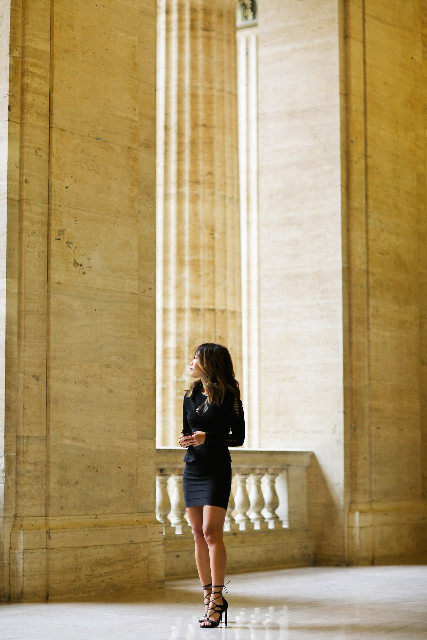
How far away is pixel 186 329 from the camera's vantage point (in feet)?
58.9

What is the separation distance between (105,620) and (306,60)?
879 cm

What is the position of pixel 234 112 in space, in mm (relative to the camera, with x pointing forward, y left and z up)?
(18875, -398, 3957)

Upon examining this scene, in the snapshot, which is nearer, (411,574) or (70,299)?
(70,299)

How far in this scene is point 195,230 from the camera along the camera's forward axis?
18.2m

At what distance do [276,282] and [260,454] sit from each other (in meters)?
2.64

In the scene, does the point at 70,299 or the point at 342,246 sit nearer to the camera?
the point at 70,299

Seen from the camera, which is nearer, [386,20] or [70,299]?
[70,299]

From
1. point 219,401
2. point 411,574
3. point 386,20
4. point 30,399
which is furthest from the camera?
point 386,20

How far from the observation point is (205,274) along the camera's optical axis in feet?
59.4

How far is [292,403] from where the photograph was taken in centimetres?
1349

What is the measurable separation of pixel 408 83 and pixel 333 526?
659cm

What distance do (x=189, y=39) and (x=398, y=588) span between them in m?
11.6

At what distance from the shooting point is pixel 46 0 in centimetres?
977

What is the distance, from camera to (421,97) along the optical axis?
592 inches

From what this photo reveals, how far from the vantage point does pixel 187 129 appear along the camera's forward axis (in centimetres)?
1855

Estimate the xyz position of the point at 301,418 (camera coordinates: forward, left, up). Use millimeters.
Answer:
(13383, -1194, -1330)

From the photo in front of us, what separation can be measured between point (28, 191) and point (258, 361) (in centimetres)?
1567

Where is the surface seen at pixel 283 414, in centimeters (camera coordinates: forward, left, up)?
(1355, -96, -129)

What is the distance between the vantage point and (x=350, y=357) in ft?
43.3

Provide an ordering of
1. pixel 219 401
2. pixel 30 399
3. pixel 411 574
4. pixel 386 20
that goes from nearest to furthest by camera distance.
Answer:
pixel 219 401 → pixel 30 399 → pixel 411 574 → pixel 386 20

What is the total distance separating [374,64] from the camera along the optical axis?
14039 mm

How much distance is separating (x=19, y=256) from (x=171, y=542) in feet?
12.7
